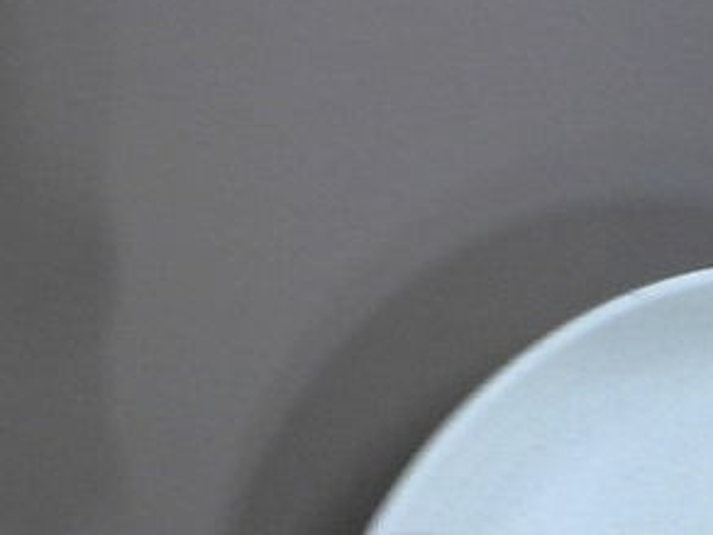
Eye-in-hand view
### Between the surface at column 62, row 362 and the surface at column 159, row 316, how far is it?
Approximately 2.2 centimetres.

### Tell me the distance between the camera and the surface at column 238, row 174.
It's roughly 24.7 centimetres from the lens.

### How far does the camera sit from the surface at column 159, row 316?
Maybe 24.5 centimetres.

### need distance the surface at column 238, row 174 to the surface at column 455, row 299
About 5.8 centimetres.

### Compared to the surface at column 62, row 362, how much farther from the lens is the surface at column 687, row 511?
It's 4.2 centimetres farther away.

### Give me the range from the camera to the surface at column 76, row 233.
I'd estimate 23.8 centimetres.

